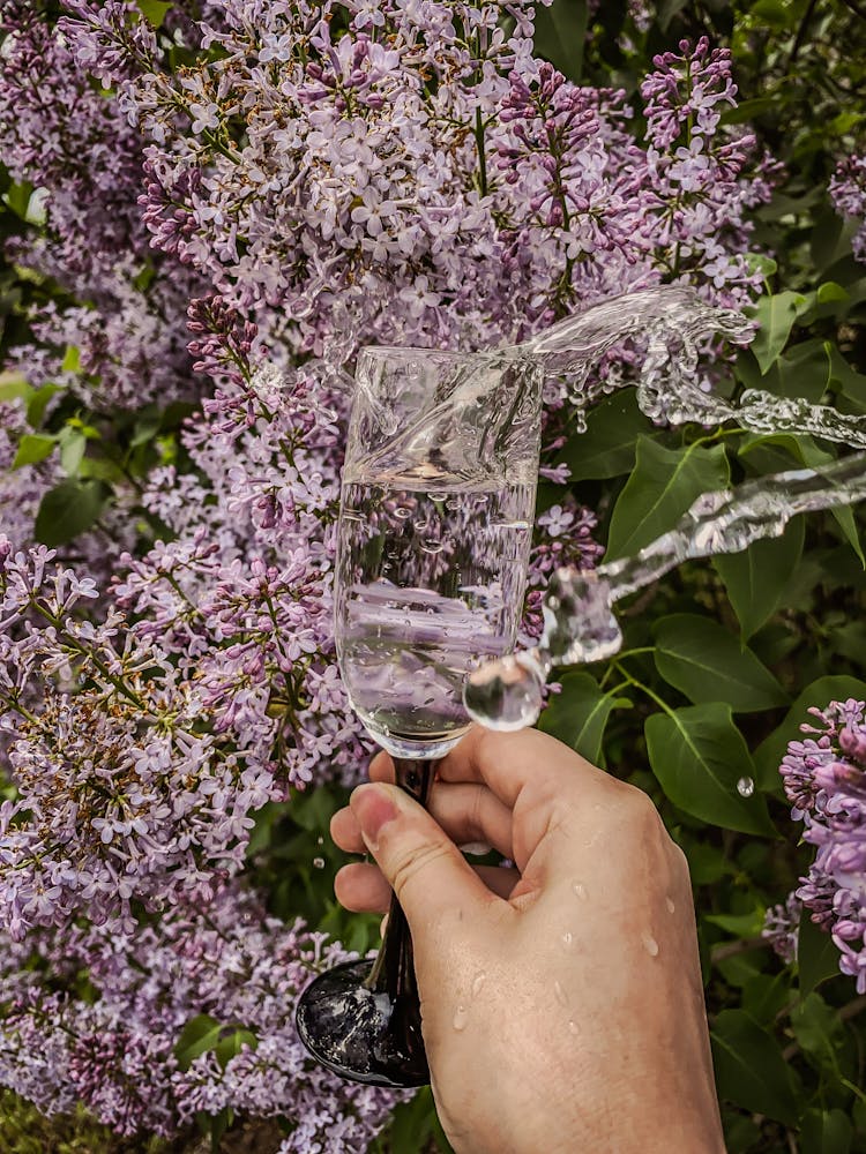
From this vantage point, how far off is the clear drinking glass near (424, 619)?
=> around 0.337 meters
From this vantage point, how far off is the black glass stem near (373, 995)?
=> around 0.414 meters
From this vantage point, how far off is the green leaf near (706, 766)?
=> around 0.404 meters
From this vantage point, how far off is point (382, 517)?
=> around 0.336 meters
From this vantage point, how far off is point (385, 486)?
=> around 0.337 meters
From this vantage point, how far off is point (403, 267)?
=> around 0.385 meters
